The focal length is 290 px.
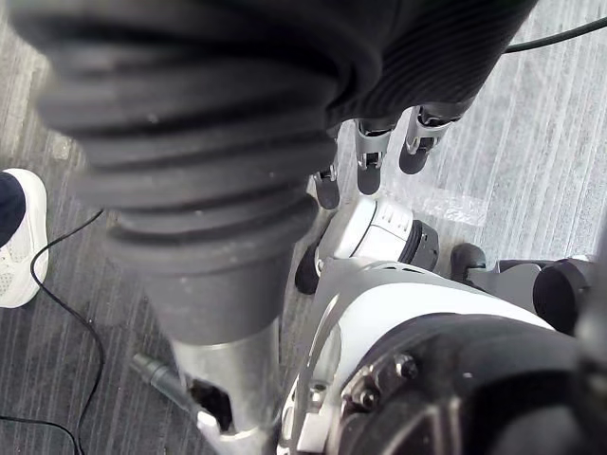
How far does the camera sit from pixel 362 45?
58 millimetres

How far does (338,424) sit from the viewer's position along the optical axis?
95 millimetres

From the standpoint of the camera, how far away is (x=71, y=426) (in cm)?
65.8

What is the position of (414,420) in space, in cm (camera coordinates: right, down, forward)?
(3.2, 4.9, 7.7)

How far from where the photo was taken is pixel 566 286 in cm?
30.6

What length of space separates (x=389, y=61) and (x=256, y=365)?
0.296ft

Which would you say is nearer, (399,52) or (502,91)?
(399,52)

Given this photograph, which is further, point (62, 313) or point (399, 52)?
point (62, 313)

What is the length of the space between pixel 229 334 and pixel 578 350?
98mm

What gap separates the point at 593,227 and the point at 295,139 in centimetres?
95.1

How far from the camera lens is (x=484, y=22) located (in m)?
0.071

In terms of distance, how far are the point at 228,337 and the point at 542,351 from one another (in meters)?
0.091

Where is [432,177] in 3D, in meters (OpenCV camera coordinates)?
(0.299, -0.137, 0.637)

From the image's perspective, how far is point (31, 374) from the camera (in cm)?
64.6

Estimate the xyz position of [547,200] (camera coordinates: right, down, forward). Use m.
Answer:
(0.582, -0.091, 0.666)

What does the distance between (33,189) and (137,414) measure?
54.5 cm

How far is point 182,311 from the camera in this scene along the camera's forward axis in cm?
6.3

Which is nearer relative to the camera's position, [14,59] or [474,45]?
[474,45]

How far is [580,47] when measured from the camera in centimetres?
64.1

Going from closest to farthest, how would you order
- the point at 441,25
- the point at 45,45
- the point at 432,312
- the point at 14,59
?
the point at 45,45, the point at 441,25, the point at 432,312, the point at 14,59

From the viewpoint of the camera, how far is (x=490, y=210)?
65.8cm

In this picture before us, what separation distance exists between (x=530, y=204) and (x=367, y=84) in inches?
30.82

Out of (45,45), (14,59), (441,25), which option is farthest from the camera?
(14,59)
